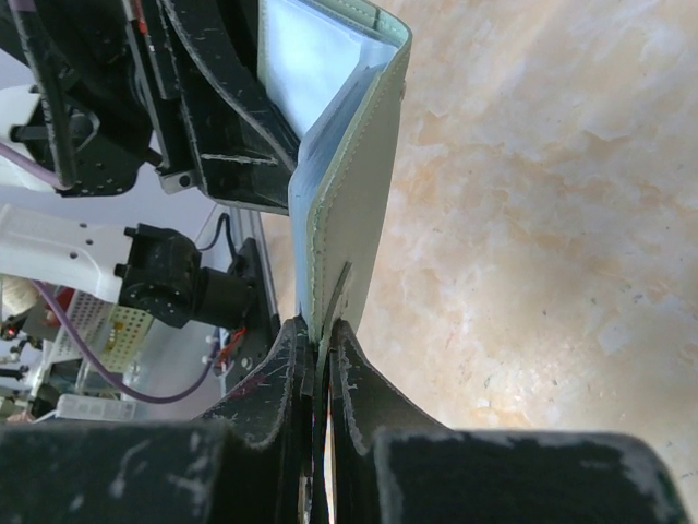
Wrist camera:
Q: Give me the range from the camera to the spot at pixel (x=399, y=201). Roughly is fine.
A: 38 cm
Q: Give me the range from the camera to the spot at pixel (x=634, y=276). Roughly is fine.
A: 22 cm
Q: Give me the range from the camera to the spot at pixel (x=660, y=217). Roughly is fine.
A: 21 cm
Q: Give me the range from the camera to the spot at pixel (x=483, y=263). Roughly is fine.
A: 29 cm
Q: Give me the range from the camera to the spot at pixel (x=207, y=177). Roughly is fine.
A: 23 cm
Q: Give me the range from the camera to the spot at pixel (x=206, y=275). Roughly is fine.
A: 51 cm
